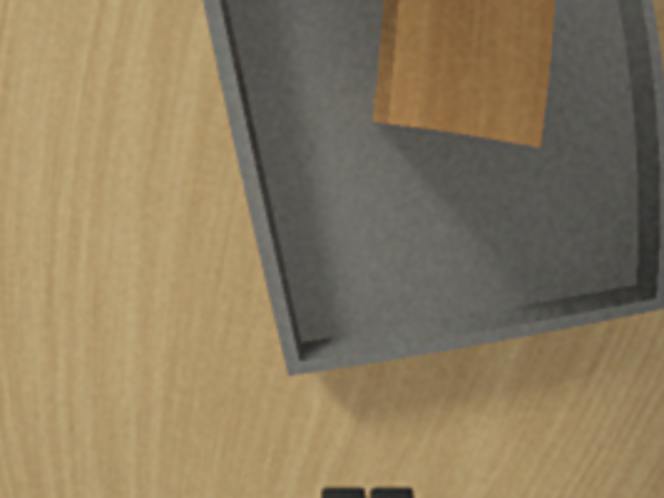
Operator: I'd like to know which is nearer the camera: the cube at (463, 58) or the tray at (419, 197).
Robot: the cube
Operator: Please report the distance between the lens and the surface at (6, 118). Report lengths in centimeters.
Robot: 12.8 cm
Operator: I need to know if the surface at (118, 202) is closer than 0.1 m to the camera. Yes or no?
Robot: no
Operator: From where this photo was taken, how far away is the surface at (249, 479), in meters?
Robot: 0.162 m
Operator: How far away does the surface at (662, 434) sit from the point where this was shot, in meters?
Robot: 0.161 m
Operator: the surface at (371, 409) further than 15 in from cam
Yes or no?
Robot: no
